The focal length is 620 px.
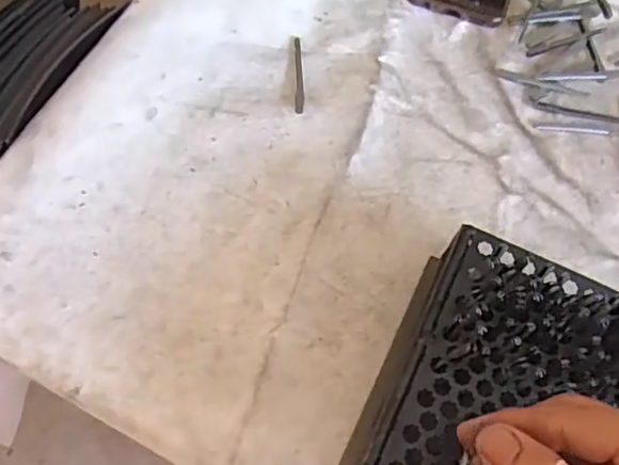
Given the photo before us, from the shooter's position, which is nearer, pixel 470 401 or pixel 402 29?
pixel 470 401

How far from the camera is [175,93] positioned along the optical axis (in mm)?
423

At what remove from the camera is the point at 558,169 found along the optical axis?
426 mm

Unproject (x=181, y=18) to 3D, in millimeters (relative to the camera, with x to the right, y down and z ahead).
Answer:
(-92, -155, 448)

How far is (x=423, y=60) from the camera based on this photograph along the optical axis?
454 mm

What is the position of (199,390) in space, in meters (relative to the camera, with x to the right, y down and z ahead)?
(-0.060, 0.086, 0.336)

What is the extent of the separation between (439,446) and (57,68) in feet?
1.12

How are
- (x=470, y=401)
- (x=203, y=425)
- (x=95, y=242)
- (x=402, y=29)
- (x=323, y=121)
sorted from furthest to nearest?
(x=402, y=29), (x=323, y=121), (x=95, y=242), (x=203, y=425), (x=470, y=401)

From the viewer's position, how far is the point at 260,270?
1.214 ft

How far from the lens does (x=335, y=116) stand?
1.387ft

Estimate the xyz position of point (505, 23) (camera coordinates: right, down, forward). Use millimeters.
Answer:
(150, -160, 475)

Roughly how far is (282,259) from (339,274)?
0.04m

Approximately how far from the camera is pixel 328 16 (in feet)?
1.52

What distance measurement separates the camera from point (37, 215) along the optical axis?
0.38 m

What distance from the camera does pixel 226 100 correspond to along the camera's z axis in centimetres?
42.7

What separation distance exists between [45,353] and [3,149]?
140mm

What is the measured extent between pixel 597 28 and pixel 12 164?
43.4 cm

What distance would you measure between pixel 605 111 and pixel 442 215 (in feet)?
0.52

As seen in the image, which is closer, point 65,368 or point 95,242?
point 65,368

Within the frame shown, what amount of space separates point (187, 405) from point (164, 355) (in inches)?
1.18

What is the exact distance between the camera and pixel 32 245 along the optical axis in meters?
0.37

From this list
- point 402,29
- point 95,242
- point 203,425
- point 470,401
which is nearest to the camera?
point 470,401

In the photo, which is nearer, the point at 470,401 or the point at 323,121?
the point at 470,401
